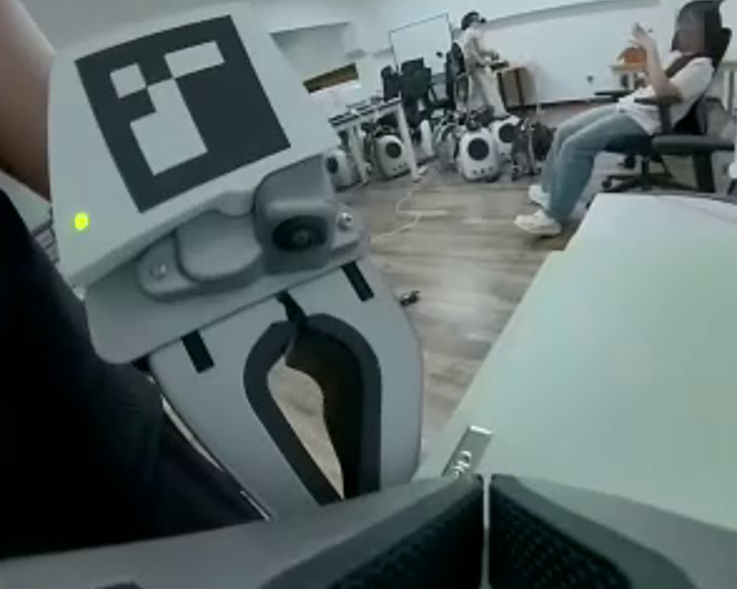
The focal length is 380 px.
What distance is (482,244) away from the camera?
1.958 metres

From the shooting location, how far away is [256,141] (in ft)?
0.406

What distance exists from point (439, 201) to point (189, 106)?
8.923 feet

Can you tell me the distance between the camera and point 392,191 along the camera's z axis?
328.1 centimetres

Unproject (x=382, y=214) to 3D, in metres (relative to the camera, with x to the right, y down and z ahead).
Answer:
(0.090, -0.604, 2.886)

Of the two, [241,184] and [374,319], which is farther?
[374,319]

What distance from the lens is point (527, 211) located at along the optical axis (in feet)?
6.879

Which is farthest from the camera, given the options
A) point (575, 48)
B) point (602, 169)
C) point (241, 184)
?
point (575, 48)

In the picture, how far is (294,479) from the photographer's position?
0.127 m

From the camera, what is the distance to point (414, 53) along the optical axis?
5127mm

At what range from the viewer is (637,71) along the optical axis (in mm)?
1821

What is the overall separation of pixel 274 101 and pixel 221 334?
8.1 cm

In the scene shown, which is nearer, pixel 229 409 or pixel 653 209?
pixel 229 409

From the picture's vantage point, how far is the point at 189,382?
13.0 centimetres

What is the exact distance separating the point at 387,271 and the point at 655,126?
5.138ft

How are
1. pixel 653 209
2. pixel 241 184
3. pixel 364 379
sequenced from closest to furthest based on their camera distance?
pixel 241 184, pixel 364 379, pixel 653 209

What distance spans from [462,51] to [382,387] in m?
5.252

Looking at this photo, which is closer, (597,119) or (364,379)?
(364,379)

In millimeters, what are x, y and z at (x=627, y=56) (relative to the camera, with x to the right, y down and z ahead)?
(1608, -1647, 1877)

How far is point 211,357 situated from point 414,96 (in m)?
4.676

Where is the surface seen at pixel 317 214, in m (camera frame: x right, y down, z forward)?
(-0.018, -0.026, 0.130)

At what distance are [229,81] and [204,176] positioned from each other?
0.033 metres

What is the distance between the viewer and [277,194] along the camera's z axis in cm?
12.5
